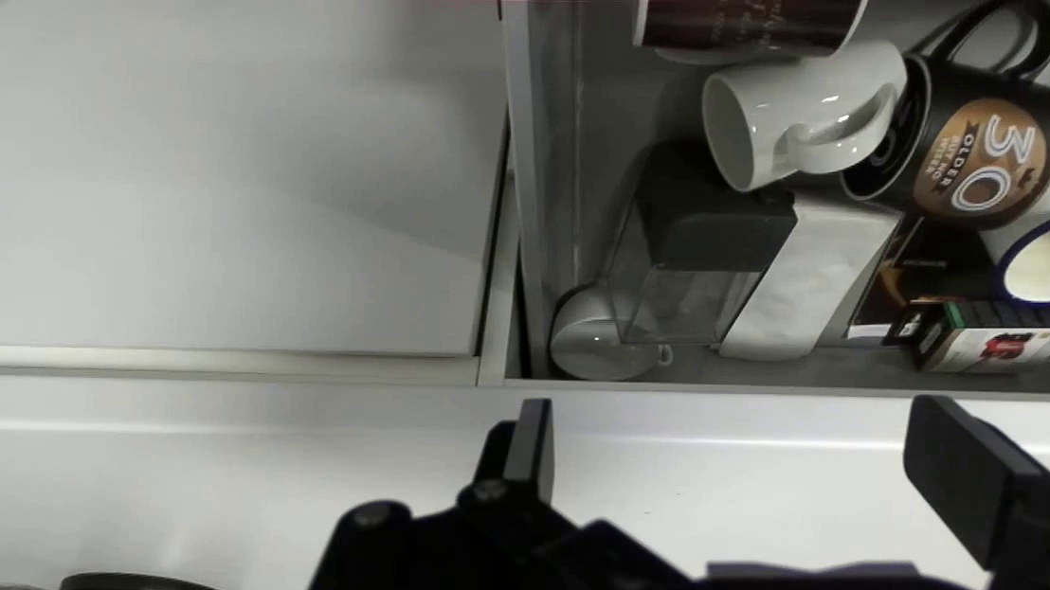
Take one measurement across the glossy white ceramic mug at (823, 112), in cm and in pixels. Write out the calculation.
True size ≈ 11.1 cm
Endpoints: (706, 136), (900, 97)
Size in pixels = √((900 − 706)² + (136 − 97)²) = 198 px
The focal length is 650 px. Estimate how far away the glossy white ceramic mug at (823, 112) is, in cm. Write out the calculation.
Depth = focal length × true size / size in pixels = 650 × 11.1 / 198 = 36.4 cm
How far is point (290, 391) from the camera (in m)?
0.406
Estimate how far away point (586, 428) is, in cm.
40.1
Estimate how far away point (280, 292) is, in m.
0.458
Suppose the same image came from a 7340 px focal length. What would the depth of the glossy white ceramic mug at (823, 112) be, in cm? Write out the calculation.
Depth = focal length × true size / size in pixels = 7340 × 11.1 / 198 = 411.5 cm
